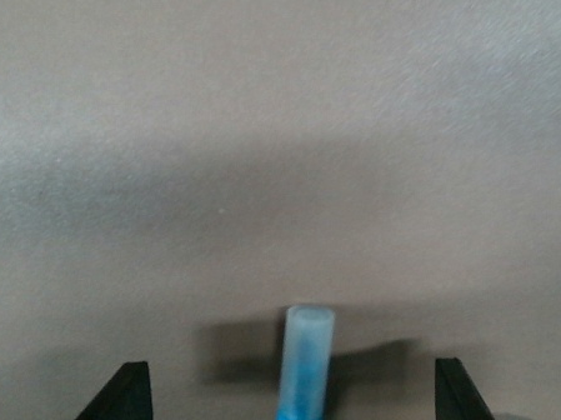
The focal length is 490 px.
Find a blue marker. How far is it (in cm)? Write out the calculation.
Location: (310, 324)
Edges: (279, 396), (322, 401)
Apparent size = √((322 - 279)² + (401 - 396)²) = 43 px
Real size ≈ 1.4 cm
Depth = focal length × real size / apparent size = 490 × 1.4 / 43 = 16.0 cm
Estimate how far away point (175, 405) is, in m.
0.170
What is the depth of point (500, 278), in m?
0.161
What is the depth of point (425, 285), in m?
0.162
